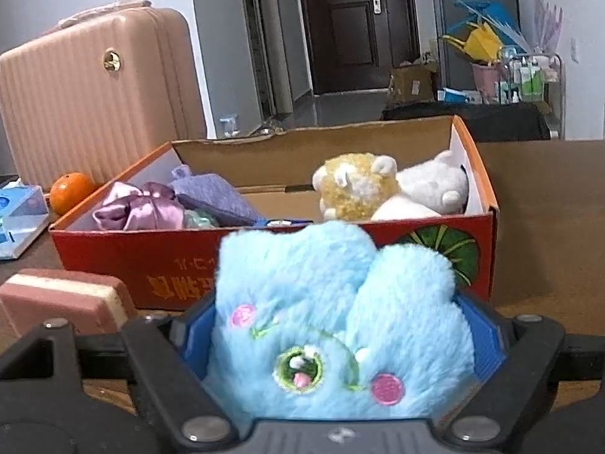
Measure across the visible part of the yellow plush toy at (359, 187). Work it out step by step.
Actual size ≈ 5.8 cm
Edge pixels: (314, 187), (399, 187)
Size in the image = 399 - 314 = 85 px
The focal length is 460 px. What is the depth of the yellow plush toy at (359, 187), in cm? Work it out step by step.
Distance from the camera = focal length * actual size / size in the image = 460 * 5.8 / 85 = 31.4 cm
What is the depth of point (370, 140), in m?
0.47
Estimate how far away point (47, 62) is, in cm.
50.5
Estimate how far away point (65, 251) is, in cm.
30.5
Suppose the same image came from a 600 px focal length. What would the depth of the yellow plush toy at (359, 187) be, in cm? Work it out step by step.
Distance from the camera = focal length * actual size / size in the image = 600 * 5.8 / 85 = 40.9 cm
